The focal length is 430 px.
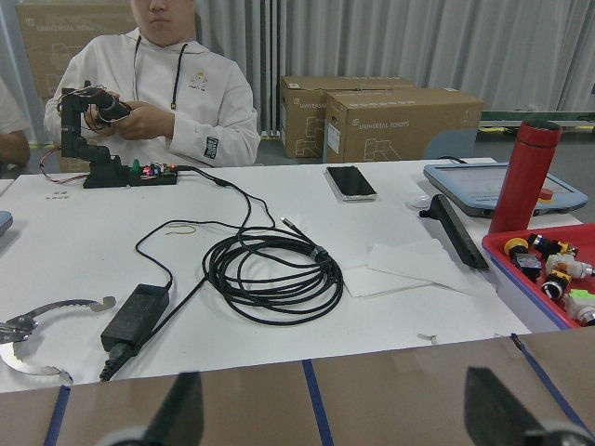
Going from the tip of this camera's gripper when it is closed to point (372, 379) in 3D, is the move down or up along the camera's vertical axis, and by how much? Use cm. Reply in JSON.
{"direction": "down", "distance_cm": 10.1}

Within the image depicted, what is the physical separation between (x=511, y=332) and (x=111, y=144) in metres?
1.019

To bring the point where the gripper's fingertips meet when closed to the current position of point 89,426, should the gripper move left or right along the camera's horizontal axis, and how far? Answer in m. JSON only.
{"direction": "left", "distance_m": 0.198}

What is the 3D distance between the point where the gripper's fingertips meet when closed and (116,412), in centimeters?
32.0

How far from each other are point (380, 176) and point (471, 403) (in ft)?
3.060

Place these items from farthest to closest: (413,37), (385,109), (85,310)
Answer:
(413,37)
(385,109)
(85,310)

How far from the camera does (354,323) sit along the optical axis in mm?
613

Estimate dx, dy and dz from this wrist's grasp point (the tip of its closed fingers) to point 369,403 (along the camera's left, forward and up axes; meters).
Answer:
(-0.055, 0.255, -0.116)

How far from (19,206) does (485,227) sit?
92.7 centimetres

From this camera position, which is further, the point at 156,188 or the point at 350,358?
the point at 156,188

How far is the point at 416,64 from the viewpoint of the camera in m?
3.310

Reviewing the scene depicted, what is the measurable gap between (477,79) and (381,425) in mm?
3583

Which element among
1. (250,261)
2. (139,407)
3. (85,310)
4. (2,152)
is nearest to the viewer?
(139,407)

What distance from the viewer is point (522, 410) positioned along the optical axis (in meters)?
0.116

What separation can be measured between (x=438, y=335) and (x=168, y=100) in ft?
3.235

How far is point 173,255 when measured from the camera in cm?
74.0

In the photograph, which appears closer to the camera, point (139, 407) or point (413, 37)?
point (139, 407)

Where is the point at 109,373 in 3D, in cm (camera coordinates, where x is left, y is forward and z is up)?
(22.3, 50.6, -17.6)

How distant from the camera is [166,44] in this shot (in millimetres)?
1231

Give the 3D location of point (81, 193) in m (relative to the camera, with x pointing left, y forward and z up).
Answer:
(0.465, 0.921, 0.063)

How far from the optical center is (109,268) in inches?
27.67

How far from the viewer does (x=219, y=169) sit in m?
1.045

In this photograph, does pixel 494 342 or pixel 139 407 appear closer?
pixel 139 407

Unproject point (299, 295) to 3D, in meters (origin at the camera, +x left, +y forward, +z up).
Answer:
(-0.001, 0.656, -0.111)

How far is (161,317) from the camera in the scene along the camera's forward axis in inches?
23.91

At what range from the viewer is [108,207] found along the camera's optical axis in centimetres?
87.4

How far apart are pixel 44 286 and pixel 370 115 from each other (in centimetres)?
215.3
